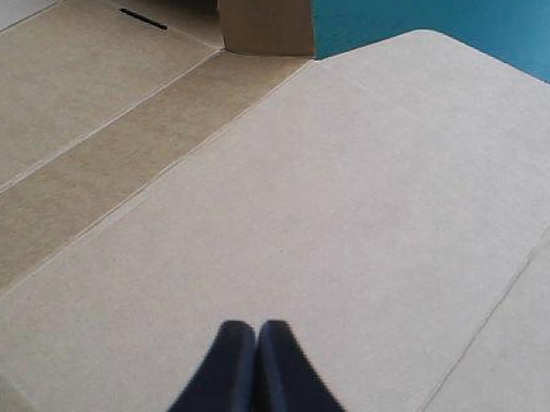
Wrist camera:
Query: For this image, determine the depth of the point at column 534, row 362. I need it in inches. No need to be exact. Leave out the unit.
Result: 12
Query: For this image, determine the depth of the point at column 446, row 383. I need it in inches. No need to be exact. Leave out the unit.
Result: 11
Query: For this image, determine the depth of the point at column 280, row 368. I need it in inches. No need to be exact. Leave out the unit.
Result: 4
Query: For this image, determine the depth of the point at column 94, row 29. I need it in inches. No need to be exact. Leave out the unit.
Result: 20
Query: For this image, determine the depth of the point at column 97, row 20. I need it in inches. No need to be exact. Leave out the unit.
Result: 21
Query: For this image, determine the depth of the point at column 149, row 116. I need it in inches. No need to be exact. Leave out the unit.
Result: 17
